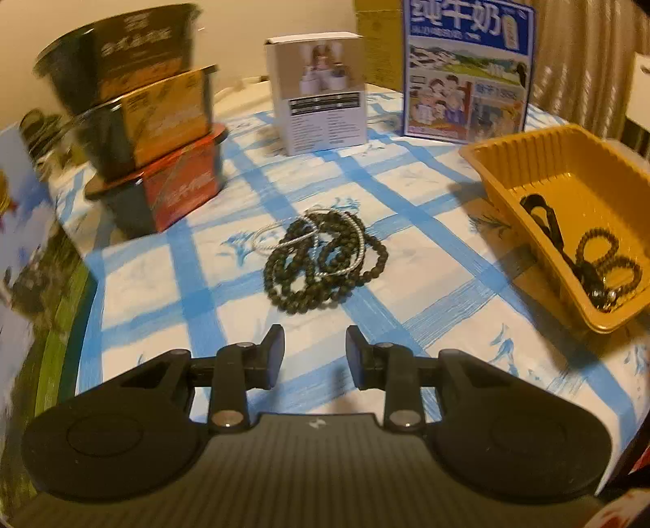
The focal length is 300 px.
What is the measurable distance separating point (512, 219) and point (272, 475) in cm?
32.6

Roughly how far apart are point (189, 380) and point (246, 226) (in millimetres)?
246

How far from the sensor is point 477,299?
21.8 centimetres

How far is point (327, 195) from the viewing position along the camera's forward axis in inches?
13.81

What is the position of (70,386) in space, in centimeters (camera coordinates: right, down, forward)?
(-20.3, 10.7, 17.1)

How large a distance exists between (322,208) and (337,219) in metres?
0.040

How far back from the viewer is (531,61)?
0.316 meters

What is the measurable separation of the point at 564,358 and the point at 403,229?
7.70 inches

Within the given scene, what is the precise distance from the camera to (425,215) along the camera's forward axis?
1.005 feet

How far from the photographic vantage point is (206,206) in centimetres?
36.0

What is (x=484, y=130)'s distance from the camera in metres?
0.429

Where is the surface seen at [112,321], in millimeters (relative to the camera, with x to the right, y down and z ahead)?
(-189, 60, 230)

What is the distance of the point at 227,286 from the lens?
0.253 metres

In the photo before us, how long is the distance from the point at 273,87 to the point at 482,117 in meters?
0.348

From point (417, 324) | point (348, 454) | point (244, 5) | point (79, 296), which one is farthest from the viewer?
point (244, 5)

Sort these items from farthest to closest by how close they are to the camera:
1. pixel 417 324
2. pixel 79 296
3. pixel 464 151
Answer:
pixel 464 151 → pixel 79 296 → pixel 417 324

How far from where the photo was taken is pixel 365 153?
407 millimetres

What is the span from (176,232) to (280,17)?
1085 millimetres

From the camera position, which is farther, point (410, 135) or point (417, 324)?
point (410, 135)

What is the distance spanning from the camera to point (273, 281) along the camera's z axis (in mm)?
251

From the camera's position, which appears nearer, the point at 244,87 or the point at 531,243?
the point at 531,243

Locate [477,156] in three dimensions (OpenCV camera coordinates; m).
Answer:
(0.191, -0.119, 0.308)

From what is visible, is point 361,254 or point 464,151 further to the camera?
point 464,151
